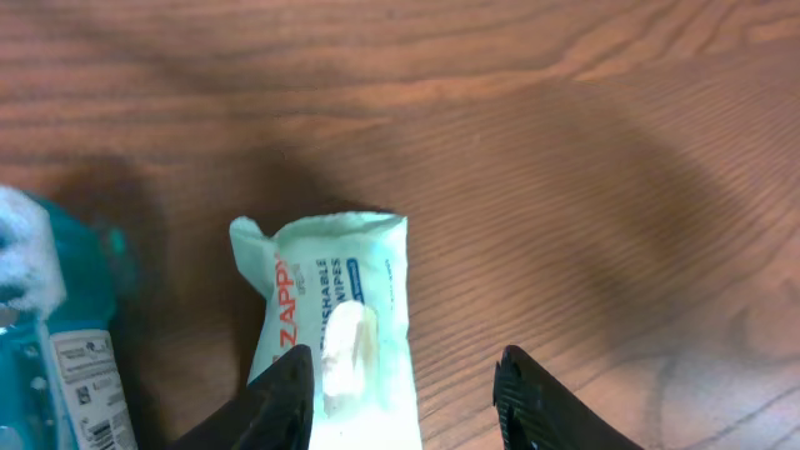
[request] Would a small leftward step of the gripper, as seen by the wrist camera, shrink its side-to-side gap to the teal bottle near <69, 363>?
[A] no [B] yes
[reply] [B]
[request] Is a leftward move in the image the correct choice for getting from the wipes pack near <334, 294> to the teal bottle near <69, 363>?
[A] yes [B] no
[reply] [A]
